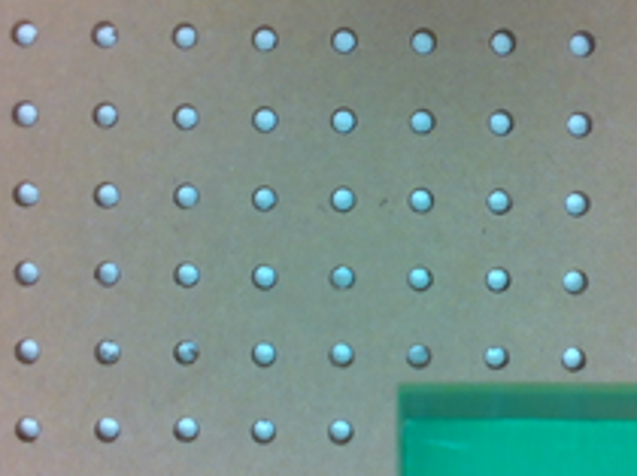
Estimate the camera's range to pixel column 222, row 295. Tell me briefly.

It's roughly 305 millimeters from the lens.

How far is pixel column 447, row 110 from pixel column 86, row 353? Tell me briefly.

Looks like 141 millimeters.

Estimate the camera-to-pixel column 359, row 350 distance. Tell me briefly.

Looks like 302 millimeters.

